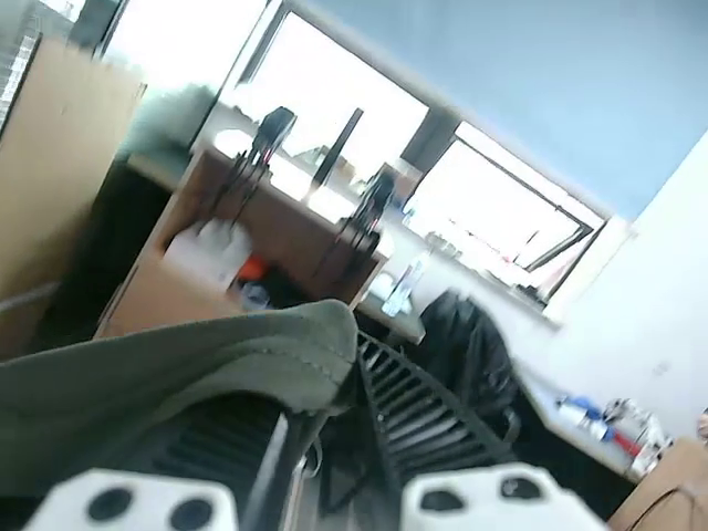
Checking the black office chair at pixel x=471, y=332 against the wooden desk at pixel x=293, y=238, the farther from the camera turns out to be the black office chair.
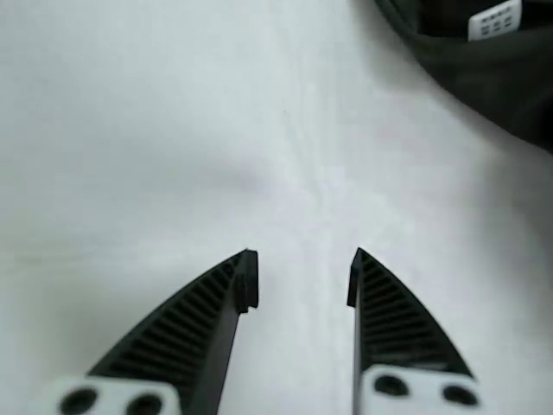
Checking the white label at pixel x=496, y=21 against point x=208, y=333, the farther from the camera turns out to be the white label at pixel x=496, y=21.
